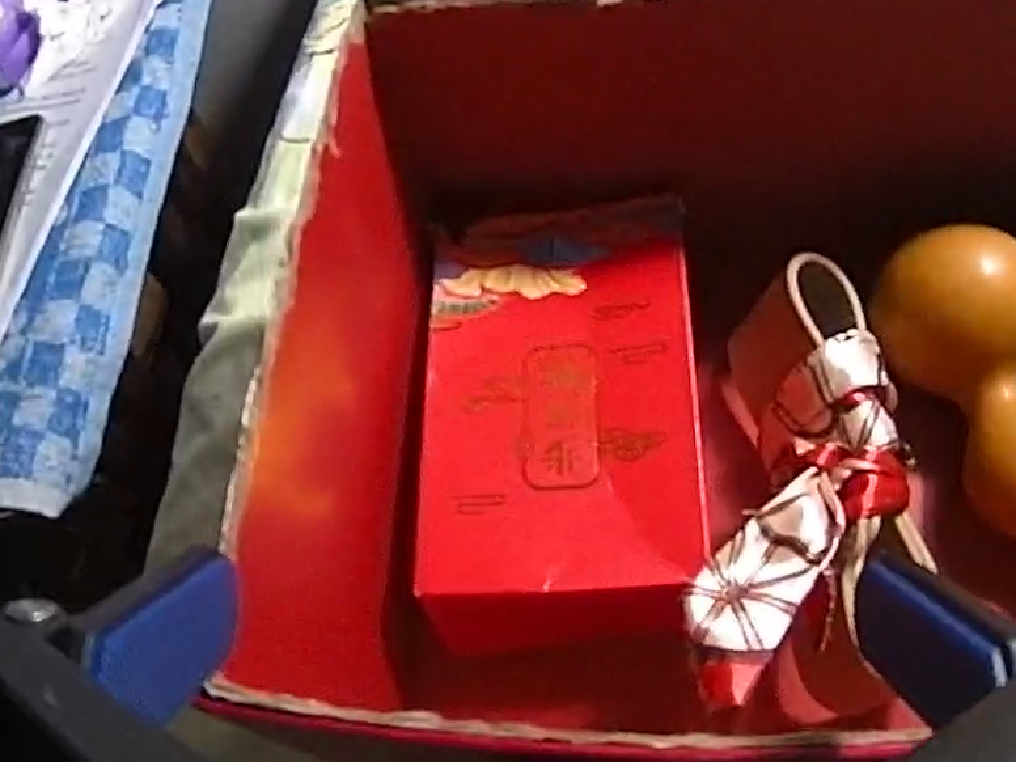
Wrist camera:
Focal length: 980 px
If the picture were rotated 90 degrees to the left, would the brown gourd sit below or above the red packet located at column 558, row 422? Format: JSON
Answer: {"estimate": "above"}
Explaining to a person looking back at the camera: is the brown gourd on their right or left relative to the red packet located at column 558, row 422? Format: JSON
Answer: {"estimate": "left"}
